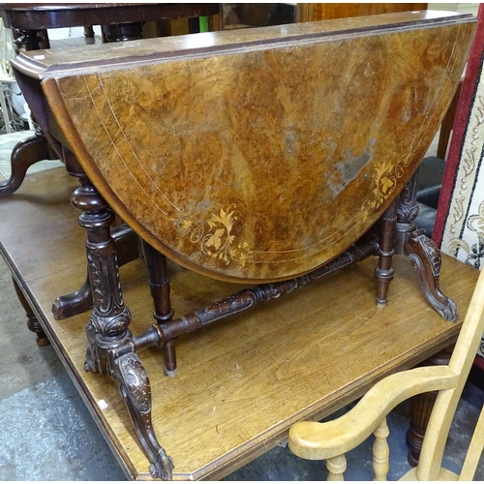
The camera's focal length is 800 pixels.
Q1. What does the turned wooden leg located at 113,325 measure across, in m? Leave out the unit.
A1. 0.086

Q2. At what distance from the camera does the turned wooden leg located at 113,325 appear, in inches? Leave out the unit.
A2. 65.5

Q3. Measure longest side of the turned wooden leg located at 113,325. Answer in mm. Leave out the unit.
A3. 657

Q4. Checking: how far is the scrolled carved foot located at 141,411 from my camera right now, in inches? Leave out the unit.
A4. 63.3

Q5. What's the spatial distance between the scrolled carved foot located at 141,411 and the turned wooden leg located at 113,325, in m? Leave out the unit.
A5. 0.188

